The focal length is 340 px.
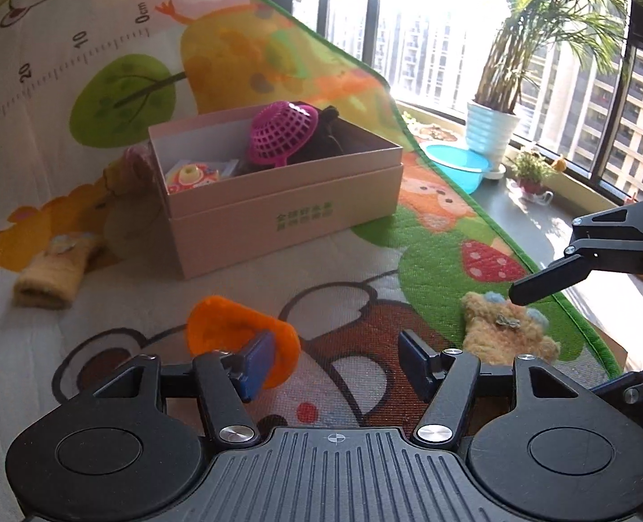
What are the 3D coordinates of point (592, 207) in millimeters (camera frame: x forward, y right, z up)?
(1430, 1526, 296)

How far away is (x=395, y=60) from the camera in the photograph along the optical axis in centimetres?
234.1

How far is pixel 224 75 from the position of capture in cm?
42.3

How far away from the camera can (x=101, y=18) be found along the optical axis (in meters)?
0.324

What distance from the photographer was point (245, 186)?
217 millimetres

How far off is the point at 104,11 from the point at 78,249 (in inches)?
15.88

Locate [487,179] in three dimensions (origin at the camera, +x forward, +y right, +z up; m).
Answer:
(1.680, 0.922, 0.452)

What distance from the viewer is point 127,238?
10.61 inches

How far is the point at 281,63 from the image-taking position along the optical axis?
0.466 metres

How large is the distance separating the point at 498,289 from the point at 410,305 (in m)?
0.079

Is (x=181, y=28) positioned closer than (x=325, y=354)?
No

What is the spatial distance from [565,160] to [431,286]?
6.628 feet

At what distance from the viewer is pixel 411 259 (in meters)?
0.263

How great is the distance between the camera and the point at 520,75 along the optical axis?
1309 millimetres

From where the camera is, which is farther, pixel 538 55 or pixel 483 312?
pixel 538 55

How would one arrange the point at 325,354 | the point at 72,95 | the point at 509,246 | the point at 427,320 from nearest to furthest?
the point at 325,354, the point at 427,320, the point at 509,246, the point at 72,95

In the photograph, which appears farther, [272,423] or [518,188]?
[518,188]

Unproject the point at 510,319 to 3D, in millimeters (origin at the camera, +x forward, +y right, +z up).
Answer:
(189, 121, -38)

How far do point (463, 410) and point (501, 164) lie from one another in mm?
1987

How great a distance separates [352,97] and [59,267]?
479 millimetres

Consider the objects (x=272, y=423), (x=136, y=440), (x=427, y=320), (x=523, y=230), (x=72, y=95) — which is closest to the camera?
(x=136, y=440)

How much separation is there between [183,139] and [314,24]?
10.566 feet

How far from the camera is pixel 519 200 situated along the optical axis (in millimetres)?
1566
